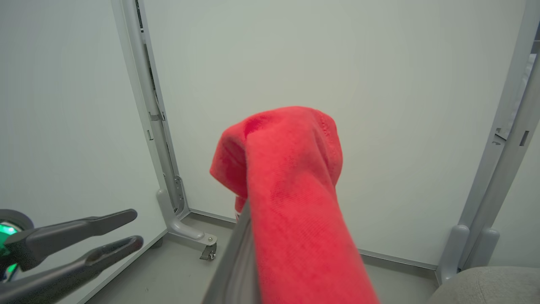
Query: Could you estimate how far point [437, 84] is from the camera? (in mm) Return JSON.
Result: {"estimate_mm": 454}
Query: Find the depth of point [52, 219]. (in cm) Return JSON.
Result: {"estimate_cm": 48}
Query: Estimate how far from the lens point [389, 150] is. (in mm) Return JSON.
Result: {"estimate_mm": 545}
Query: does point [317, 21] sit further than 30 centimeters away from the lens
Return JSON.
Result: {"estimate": true}
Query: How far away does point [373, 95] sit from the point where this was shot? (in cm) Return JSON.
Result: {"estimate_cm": 51}
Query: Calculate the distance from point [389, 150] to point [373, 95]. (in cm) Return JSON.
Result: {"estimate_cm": 15}
